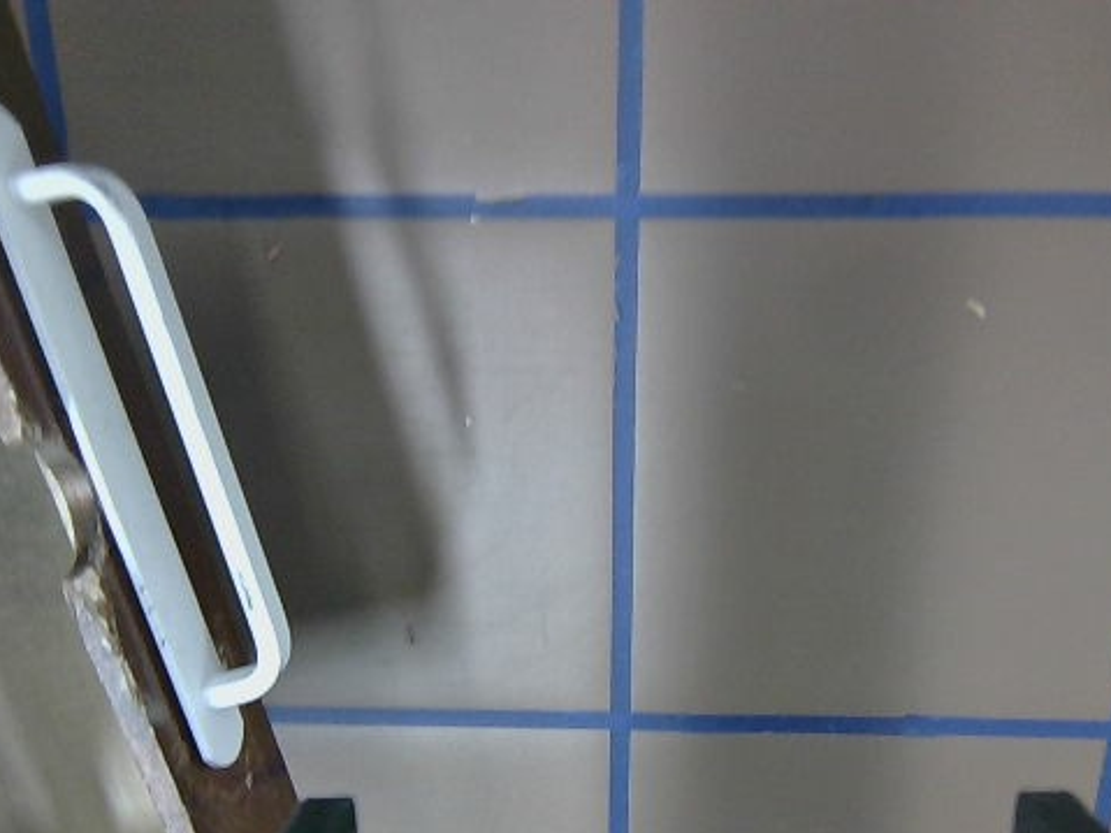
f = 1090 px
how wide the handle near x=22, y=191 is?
around 3.8 cm
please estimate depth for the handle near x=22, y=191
around 30.0 cm
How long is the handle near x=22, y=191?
around 16.5 cm
